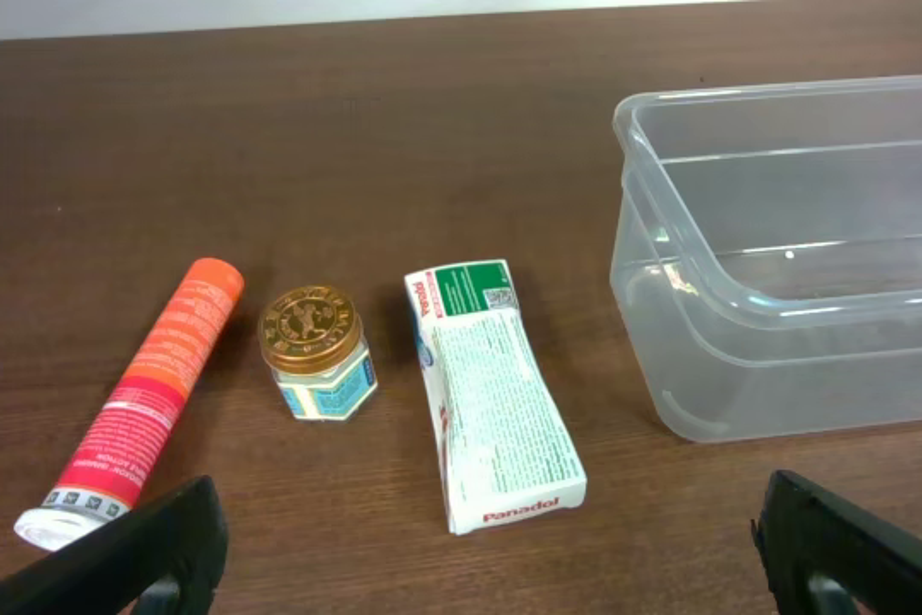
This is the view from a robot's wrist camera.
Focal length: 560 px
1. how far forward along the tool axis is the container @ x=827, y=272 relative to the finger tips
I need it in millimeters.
~220 millimeters
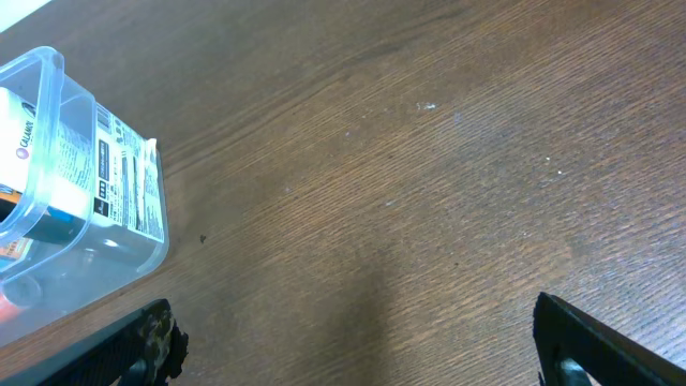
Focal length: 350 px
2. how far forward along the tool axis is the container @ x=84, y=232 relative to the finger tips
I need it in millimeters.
~84 millimeters
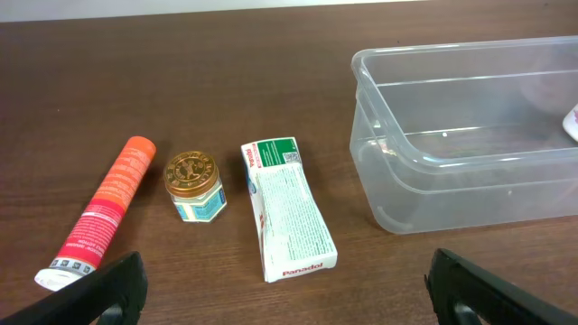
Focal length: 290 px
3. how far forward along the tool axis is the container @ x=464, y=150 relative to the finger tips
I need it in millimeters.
~211 millimeters
